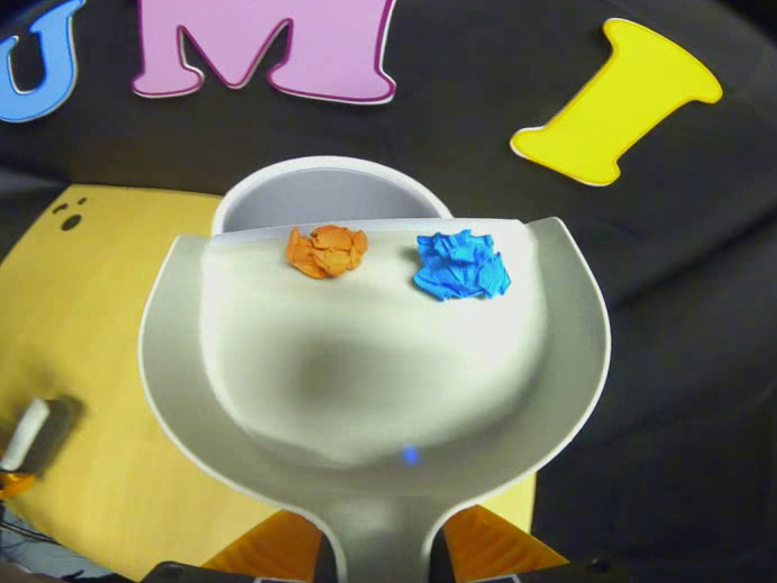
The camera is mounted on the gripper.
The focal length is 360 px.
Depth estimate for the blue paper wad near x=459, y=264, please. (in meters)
0.171
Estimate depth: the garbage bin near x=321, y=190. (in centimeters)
38.2
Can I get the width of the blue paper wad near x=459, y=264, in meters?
0.044
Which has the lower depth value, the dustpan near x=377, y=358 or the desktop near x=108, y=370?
dustpan
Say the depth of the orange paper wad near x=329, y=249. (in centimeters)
17.8
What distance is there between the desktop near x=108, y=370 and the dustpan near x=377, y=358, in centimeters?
45.4
